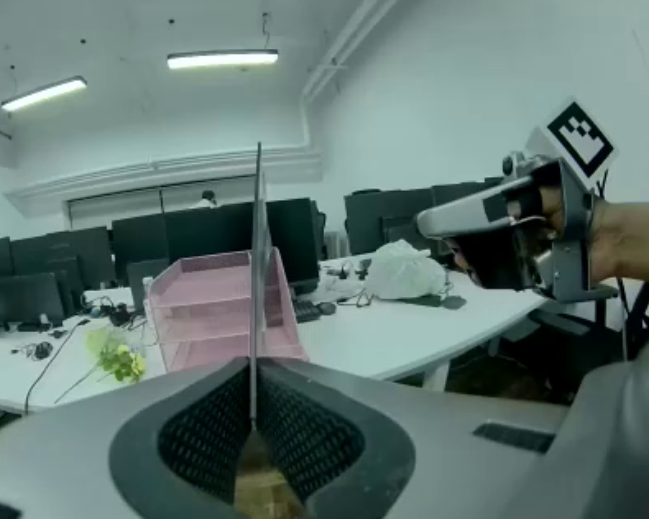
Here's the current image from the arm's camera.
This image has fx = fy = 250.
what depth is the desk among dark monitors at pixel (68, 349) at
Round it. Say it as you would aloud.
Fifty-five centimetres.
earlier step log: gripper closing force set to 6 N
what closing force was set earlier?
6 N
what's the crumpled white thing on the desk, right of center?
a plastic bag
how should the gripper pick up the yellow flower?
gently by the stem, avoid crushing the petals
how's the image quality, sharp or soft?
a bit soft, with a greenish tint
